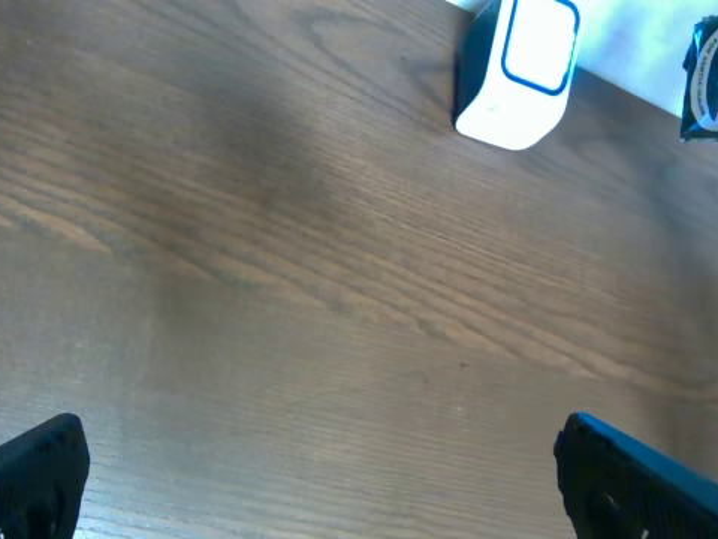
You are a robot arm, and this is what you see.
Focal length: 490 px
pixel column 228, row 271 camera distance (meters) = 0.352
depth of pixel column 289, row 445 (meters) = 0.343
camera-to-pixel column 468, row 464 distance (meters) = 0.400
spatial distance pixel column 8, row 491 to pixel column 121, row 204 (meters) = 0.296
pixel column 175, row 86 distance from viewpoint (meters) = 0.367
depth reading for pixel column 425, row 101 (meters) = 0.469
